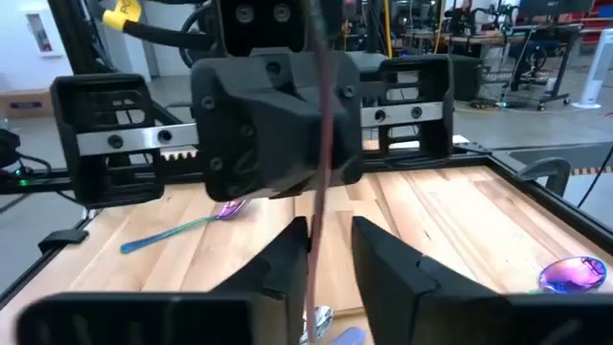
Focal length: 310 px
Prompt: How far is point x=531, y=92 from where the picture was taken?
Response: Somewhere near 398.1 cm.

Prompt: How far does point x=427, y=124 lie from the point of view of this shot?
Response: Its depth is about 16.6 cm.

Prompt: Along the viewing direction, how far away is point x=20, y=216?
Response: I'd estimate 212.0 cm.

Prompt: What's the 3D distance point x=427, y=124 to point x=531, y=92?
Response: Straight line: 488.7 cm.

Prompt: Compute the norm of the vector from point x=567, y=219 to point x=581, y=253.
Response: roughly 7.2 cm

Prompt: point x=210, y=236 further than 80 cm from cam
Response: No

